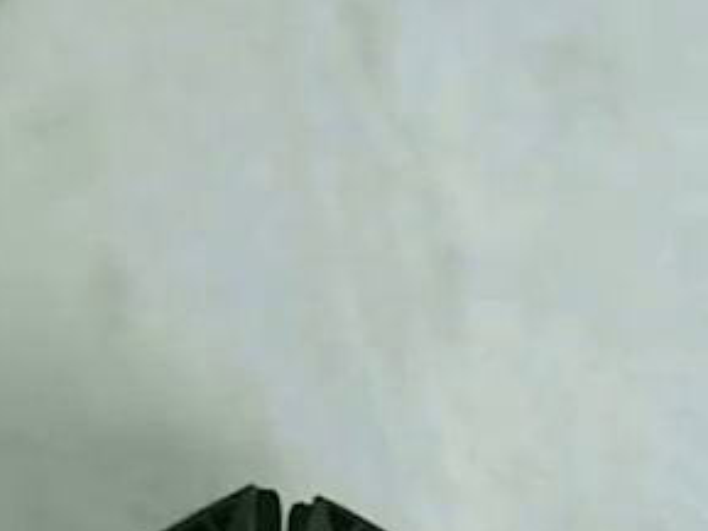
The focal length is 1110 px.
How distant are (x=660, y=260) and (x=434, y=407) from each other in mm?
34

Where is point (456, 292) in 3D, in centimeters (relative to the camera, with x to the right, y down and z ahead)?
(1.3, 0.3, 14.1)

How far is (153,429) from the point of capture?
0.454 feet

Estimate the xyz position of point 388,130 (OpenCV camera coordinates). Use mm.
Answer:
(4, -17, 141)

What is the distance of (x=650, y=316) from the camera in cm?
14.2

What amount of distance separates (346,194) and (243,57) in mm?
21

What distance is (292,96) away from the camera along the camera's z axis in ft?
0.460

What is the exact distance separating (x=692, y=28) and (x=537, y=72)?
2.0 centimetres

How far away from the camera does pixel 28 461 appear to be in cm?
13.6

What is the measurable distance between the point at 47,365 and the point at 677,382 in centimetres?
8.0

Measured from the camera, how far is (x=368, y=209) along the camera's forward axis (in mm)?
141

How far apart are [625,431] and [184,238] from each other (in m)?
0.061

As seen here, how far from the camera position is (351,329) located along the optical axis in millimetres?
140

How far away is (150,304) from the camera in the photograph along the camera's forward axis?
13.8 centimetres

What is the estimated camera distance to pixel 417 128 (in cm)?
14.1

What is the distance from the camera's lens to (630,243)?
143 mm

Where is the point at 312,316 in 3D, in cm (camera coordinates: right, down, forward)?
(-0.5, 0.6, 14.0)
